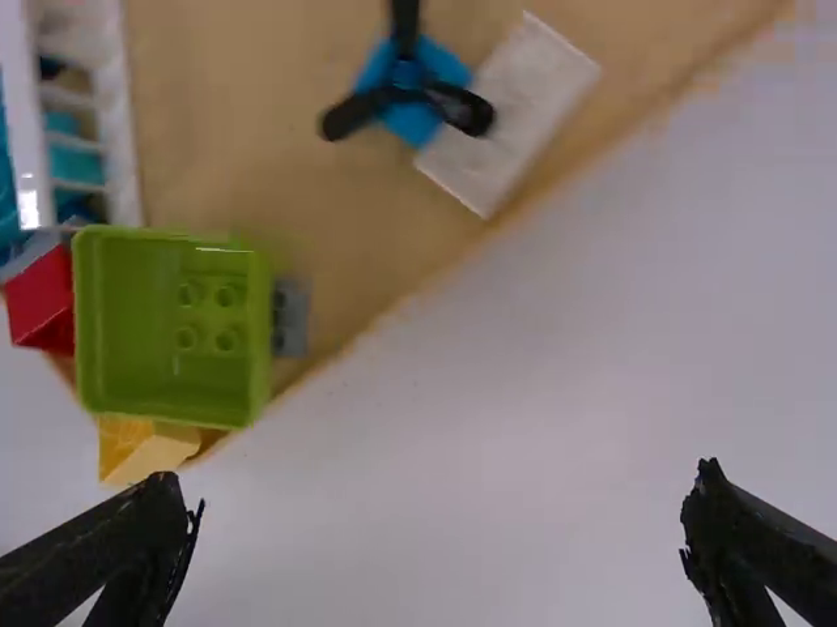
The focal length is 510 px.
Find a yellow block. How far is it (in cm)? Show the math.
Location: (151, 448)
Edge pixels: (100, 451), (196, 451)
Apparent span = 196 - 100 = 96 px
Physical span ≈ 3.6 cm
Depth = focal length × physical span / apparent span = 510 × 3.6 / 96 = 19.1 cm
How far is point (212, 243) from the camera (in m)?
0.17
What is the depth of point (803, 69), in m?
0.18
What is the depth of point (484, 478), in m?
0.21
